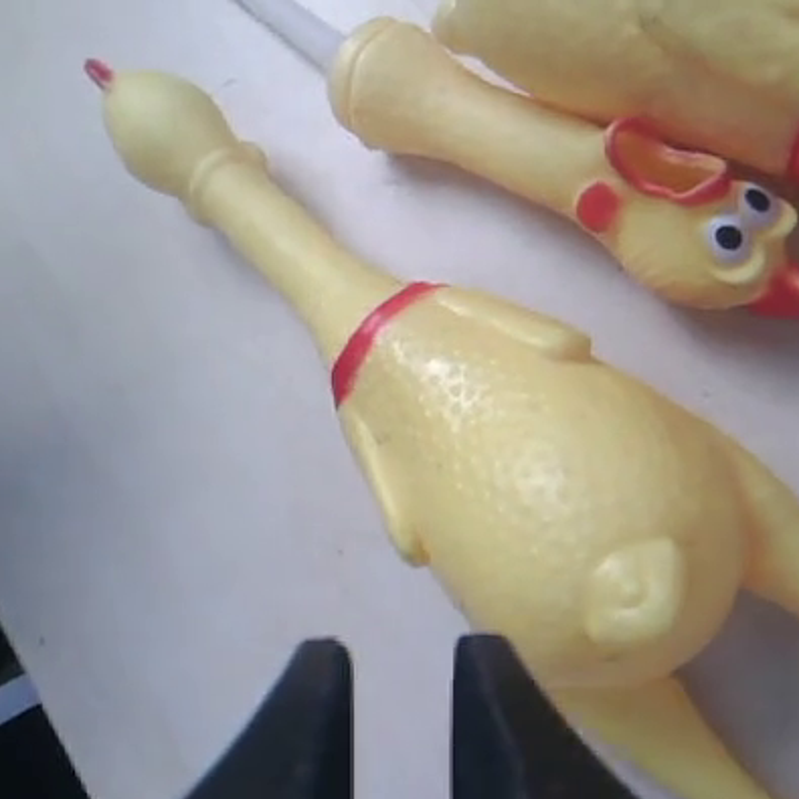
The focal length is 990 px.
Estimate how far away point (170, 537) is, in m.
0.37
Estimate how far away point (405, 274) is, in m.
0.34
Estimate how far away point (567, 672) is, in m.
0.25
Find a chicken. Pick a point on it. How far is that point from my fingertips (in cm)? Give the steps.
Where the fingertips would meet: at (395, 708), depth ≈ 12.0 cm
Chicken: at (587, 516), depth ≈ 23.5 cm
Forward = object depth - fingertip depth = 23.5 - 12.0 = 11.5 cm
Right of the fingertips ≈ 4.5 cm
Down from the fingertips ≈ -1.5 cm
Distance = √(forward² + right² + down²) = √(11.5² + 4.5² + (-1.5)²) = 12.4 cm
